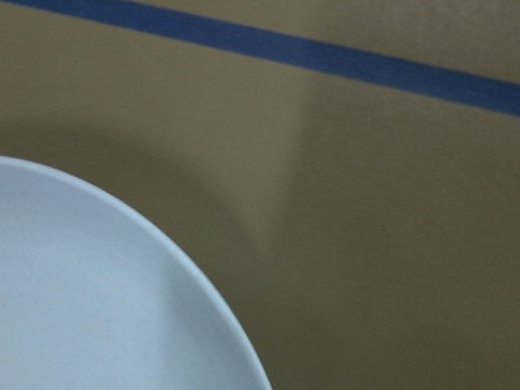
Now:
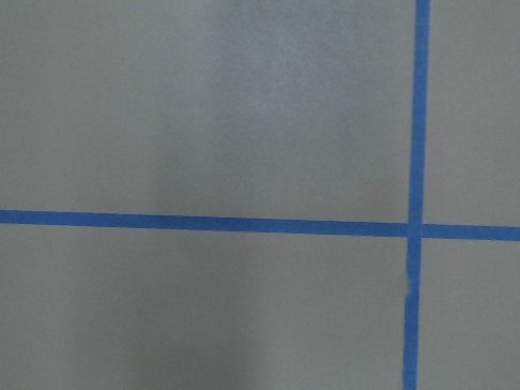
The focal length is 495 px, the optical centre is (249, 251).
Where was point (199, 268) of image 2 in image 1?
[371, 166]
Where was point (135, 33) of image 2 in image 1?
out of view
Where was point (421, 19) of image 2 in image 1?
out of view
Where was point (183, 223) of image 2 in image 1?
[360, 66]
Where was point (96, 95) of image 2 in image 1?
out of view
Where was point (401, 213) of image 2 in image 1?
out of view
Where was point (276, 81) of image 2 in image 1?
out of view
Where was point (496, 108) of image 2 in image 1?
out of view
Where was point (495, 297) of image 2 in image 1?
out of view
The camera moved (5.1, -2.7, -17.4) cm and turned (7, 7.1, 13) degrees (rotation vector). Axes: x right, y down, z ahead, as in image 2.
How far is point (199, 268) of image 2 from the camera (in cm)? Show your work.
Match in image 1: (371, 166)
Lens distortion: small
Corrected for the turn = (371, 166) rotated by (-7, -7.1, -13) degrees = (292, 210)
Parallax in x = 292 - 199 = 93 px
Pixels from centre = 292 - 249 = 43 px
Depth = (focal length * move right - pixels from centre * move ahead) / parallax = (495 * 5.1 - 43 * (-17.4)) / 93 = (2524.5 - (-748.2)) / 93 = 3272.7 / 93 = 35.2 cm
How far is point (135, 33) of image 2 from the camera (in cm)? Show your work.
Match in image 1: out of view, so can't triangulate
Depth by eye ≈ 36.0 cm
